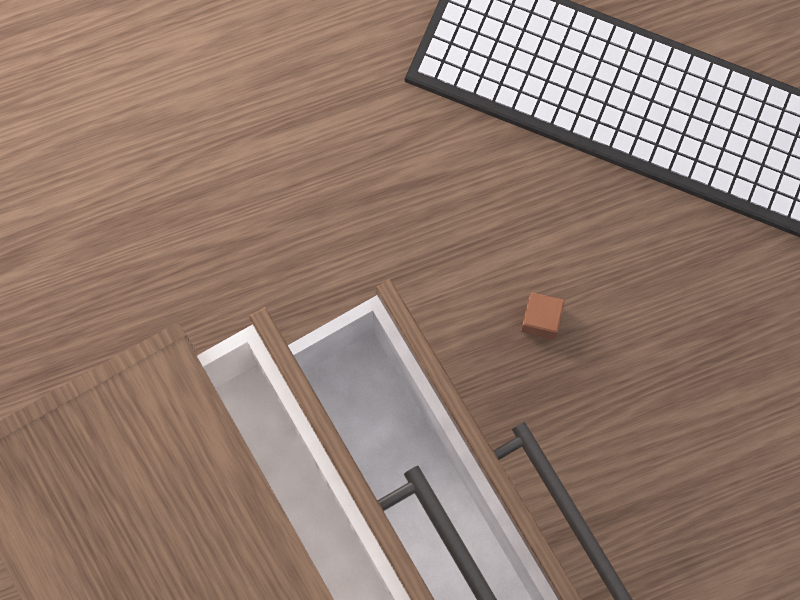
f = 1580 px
The camera sees the keyboard at (x=622, y=99) at a depth of 1.44m.
The z-distance from the camera to the block at (x=542, y=315) is 1.38m.
The range from the camera to the surface at (x=432, y=77) is 1.45m.
The distance separating the block at (x=542, y=315) and the keyboard at (x=622, y=99) is roughly 0.22m.
From where the picture was taken, the surface at (x=141, y=72) is about 1.46m away.
The camera's distance to the surface at (x=661, y=165) comes out to 1.43m.
The segment joining the surface at (x=774, y=185) and the surface at (x=661, y=165) has a length of 0.10m.
